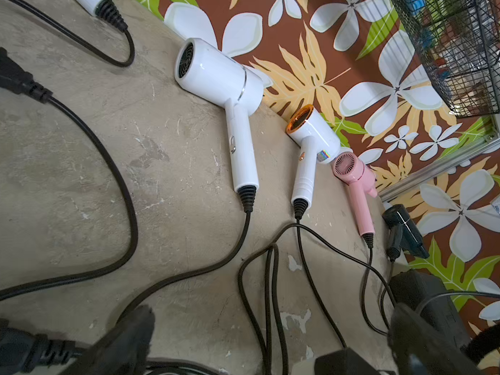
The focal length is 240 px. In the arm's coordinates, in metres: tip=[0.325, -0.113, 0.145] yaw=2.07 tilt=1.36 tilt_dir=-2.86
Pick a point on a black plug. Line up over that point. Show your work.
Black plug: at (9, 352)
Where the gripper would land: (134, 373)
Gap right in the picture ≈ -0.068 m
Gap up in the picture ≈ -0.001 m
Picture right, in the arm's axes = (cos(yaw), sin(yaw)) = (cos(2.07), sin(2.07)) = (-0.479, 0.878)
Picture up, in the arm's axes = (-sin(yaw), cos(yaw)) = (-0.878, -0.479)
Move = gap right × picture right + gap up × picture up = -0.068 × (-0.479, 0.878) + (-0.001) × (-0.878, -0.479) = (0.033, -0.059) m
Goal = tip + move = (0.325, -0.113) + (0.033, -0.059) = (0.358, -0.172) m
Length of the move = √(0.033² + (-0.059)²) = 0.068 m
Lined up to begin with (within 0.02 m)? 0.068 ≥ 0.02, so no
